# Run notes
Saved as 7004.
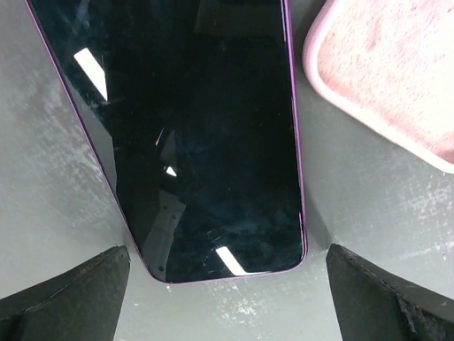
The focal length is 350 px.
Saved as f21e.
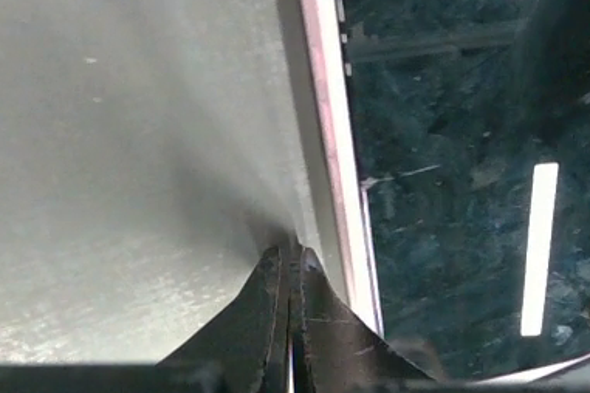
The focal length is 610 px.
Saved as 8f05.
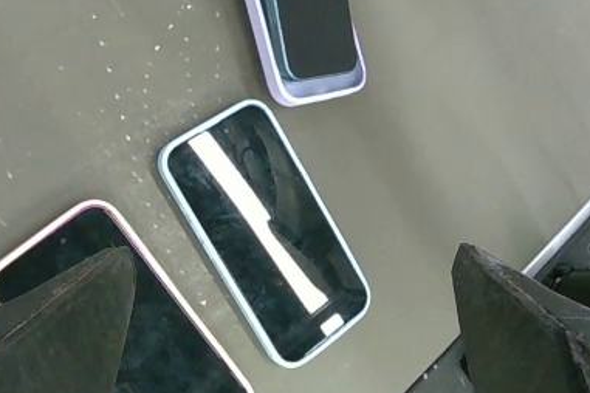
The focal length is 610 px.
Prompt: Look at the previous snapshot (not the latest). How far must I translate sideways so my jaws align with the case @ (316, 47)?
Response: right 5 millimeters

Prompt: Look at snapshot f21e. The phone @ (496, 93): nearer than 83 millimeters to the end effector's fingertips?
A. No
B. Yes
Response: B

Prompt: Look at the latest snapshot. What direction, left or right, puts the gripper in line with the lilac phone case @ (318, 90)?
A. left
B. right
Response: B

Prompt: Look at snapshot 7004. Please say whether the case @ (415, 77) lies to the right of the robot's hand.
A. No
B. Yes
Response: B

